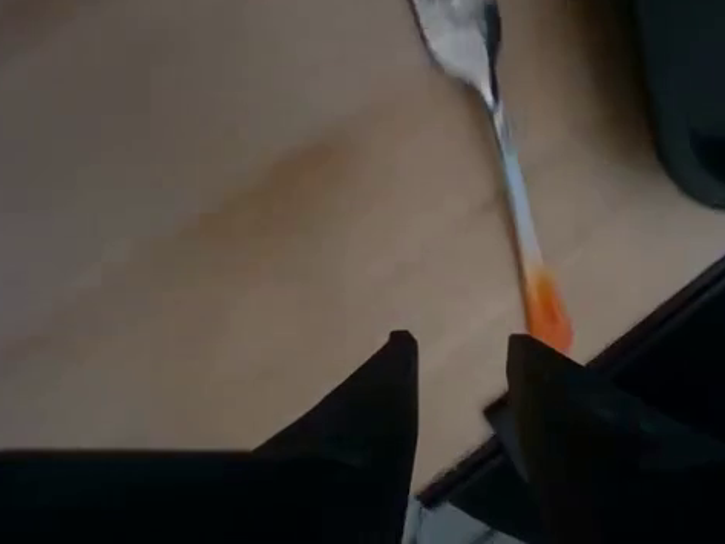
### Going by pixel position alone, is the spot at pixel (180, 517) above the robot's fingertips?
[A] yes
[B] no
B

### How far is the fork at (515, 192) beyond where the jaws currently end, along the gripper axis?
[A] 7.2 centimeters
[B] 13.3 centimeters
A

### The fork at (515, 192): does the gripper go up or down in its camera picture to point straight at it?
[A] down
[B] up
B

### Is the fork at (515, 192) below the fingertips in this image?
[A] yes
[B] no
B

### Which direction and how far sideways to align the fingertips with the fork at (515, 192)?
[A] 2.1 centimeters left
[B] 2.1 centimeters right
B

